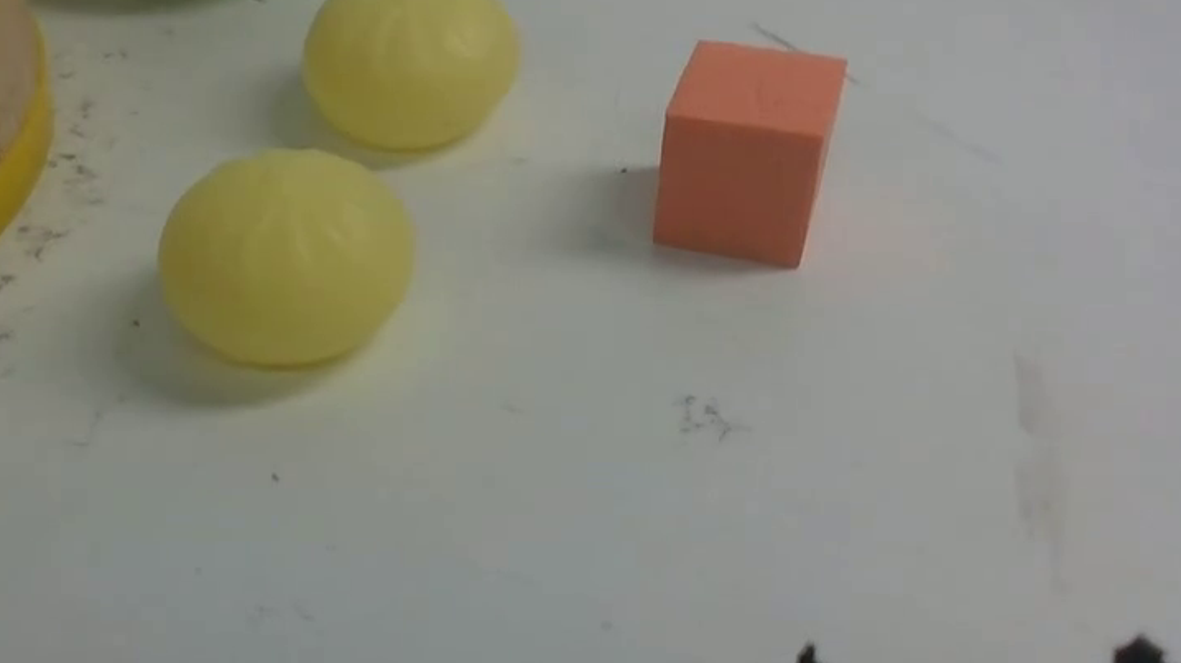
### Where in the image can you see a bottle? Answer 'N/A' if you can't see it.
N/A

